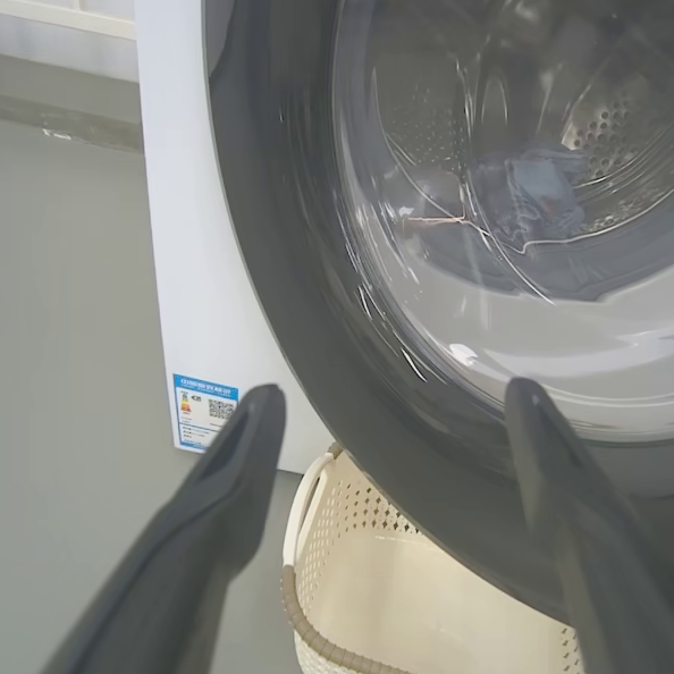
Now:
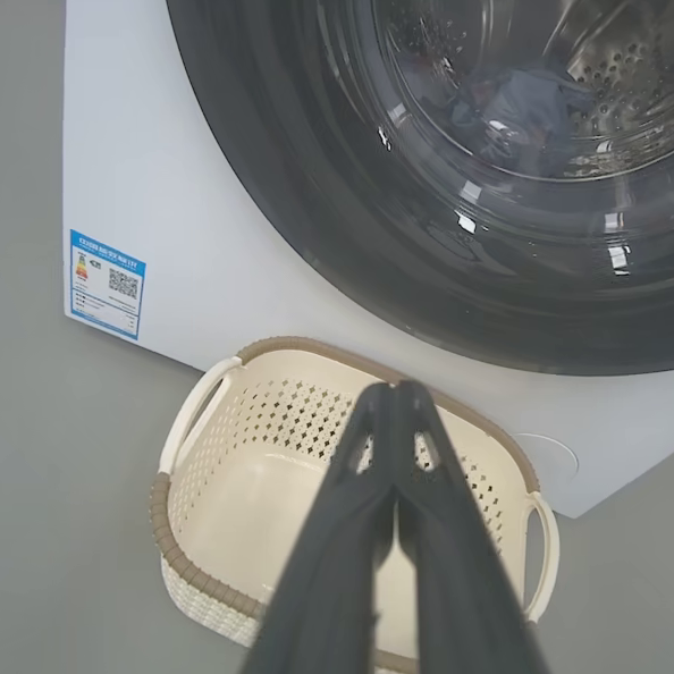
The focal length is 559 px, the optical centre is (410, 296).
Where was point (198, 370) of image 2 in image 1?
[296, 473]
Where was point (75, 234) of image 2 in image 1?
[177, 377]
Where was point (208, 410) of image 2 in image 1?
[312, 505]
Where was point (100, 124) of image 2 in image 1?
[184, 284]
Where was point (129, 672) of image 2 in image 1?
out of view
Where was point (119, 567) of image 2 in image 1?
[263, 662]
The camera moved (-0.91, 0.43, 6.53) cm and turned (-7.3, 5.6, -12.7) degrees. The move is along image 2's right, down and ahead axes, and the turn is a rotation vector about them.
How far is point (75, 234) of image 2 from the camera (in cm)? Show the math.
In image 1: (177, 377)
Lens distortion: small
With the camera's turn undone = (177, 377) rotated by (7.3, -5.6, 12.7) degrees = (107, 246)
Disparity in x = 107 - 75 = 32 px
Pixels from centre = 107 - 410 = -303 px
Depth = (focal length * move right - pixels from centre * move ahead) / disparity = (559 * (-0.91) - (-303) * 6.53) / 32 = (-508.69 - (-1978.59)) / 32 = 1469.9 / 32 = 45.9 cm
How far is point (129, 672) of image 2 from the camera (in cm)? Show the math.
In image 1: out of view, so can't triangulate
Depth: about 37.4 cm
